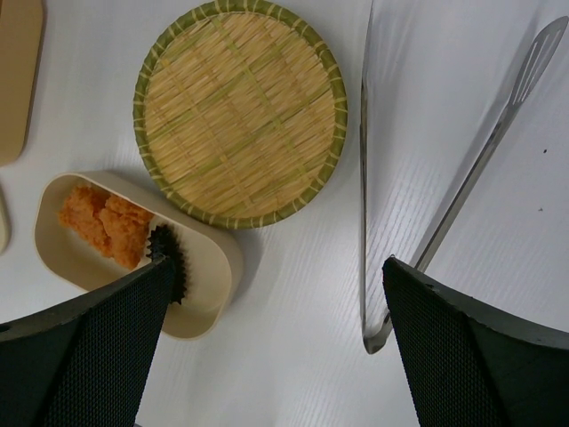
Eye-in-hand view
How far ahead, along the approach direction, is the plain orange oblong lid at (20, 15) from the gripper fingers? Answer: 236 mm
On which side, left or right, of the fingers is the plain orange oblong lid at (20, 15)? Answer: left
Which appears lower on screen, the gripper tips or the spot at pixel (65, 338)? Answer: the spot at pixel (65, 338)
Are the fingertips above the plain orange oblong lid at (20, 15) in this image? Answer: no
